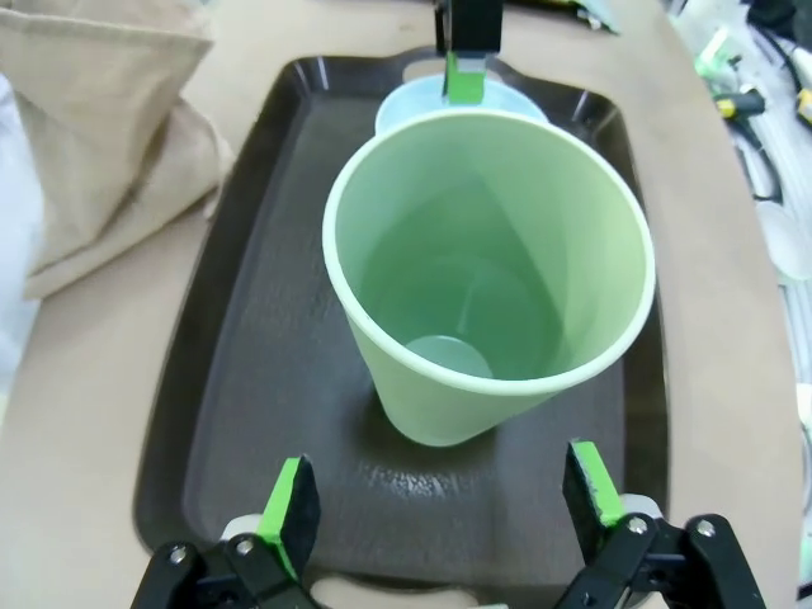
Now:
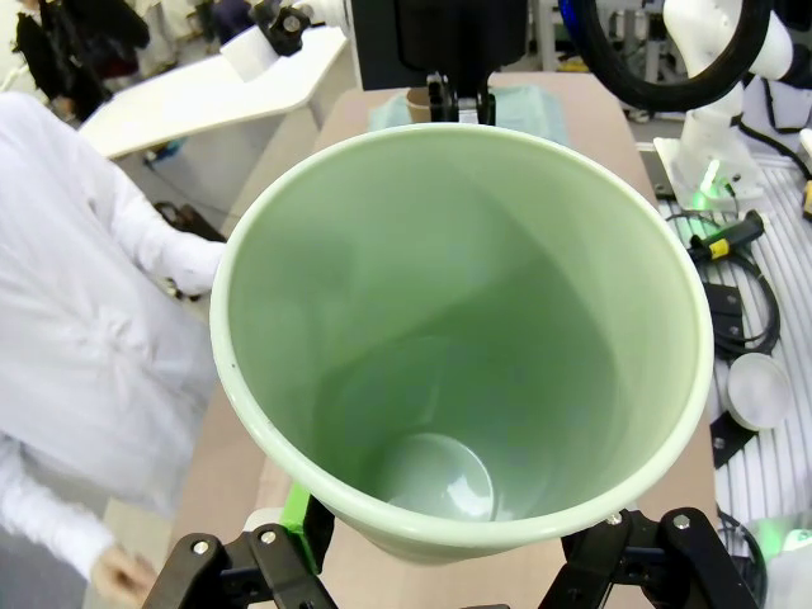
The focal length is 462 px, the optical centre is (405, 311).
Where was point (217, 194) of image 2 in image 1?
hidden
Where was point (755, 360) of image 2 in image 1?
[775, 210]
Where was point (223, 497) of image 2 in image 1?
[113, 263]
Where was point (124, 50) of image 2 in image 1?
out of view
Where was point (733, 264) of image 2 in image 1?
[735, 130]
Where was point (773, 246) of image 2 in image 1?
[770, 130]
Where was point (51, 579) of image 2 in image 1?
out of view
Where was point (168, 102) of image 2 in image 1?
out of view
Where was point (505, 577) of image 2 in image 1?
hidden
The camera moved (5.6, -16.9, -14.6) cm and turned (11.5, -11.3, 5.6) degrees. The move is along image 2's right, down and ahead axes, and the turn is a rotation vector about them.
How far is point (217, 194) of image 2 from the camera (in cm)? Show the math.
In image 1: hidden, so can't triangulate
Depth ~ 228.7 cm
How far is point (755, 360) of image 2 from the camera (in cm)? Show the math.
In image 1: (775, 210)
Lens distortion: too large to triangulate
Depth ~ 51.9 cm
